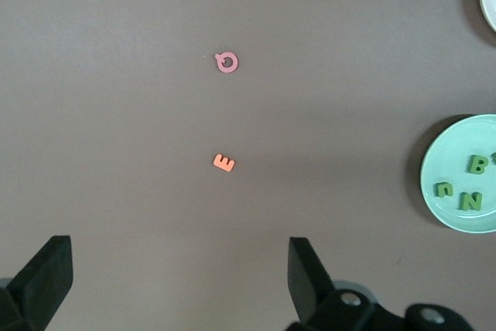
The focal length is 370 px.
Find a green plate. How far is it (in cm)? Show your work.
Pixel: (447, 153)
Edge pixels: (461, 119), (461, 231)
Apparent span = 231 − 119 = 112 px
True span ≈ 18.8 cm
Depth = focal length × true span ÷ apparent span = 370 × 18.8 ÷ 112 = 62.1 cm
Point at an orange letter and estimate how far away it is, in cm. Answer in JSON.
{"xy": [224, 164], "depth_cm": 61.9}
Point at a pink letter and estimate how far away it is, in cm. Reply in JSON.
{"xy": [226, 61], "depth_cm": 60.0}
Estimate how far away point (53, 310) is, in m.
0.13
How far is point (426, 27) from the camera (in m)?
0.59
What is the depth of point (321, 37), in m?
0.59
